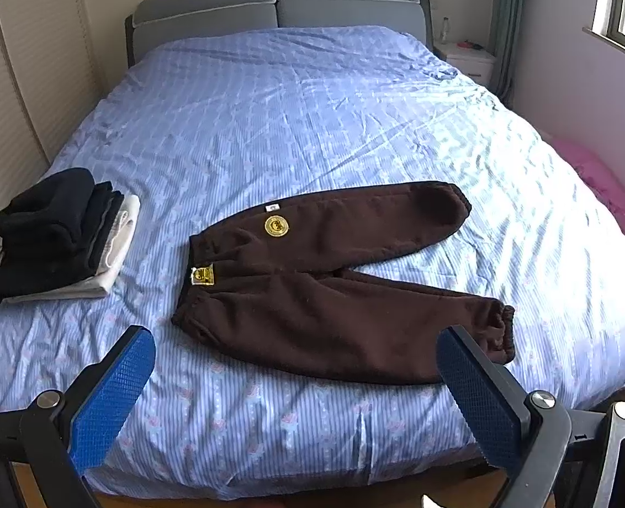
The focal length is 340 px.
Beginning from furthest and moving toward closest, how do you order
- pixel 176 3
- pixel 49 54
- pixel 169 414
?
1. pixel 176 3
2. pixel 49 54
3. pixel 169 414

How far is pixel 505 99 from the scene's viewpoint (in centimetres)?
219.3

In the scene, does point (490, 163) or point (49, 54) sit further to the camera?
point (49, 54)

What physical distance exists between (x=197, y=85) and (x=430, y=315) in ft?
4.061

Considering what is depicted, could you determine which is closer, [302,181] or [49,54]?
[302,181]

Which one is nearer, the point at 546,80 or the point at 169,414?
the point at 169,414

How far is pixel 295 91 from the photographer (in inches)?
44.47

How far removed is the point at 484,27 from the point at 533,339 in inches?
106.80

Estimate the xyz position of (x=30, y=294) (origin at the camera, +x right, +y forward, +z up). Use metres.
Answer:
(-0.603, 0.537, -0.098)

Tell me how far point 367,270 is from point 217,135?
605 mm

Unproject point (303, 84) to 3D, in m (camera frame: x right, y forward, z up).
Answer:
(-0.027, 1.179, 0.645)

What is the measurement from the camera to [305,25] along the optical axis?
5.567ft

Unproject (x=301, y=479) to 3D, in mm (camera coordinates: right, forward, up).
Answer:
(-13, 472, -373)

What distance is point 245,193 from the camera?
740 mm

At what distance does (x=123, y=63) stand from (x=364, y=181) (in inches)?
89.15

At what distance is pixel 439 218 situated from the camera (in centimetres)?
70.5

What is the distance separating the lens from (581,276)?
0.641m

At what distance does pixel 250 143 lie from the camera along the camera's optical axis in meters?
0.880

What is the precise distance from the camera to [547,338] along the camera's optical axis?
54.7 centimetres

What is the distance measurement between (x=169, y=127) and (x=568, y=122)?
227.3cm

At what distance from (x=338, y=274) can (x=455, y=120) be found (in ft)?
2.590

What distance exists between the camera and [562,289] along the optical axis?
0.619 metres

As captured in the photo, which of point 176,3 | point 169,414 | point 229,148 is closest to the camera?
point 169,414
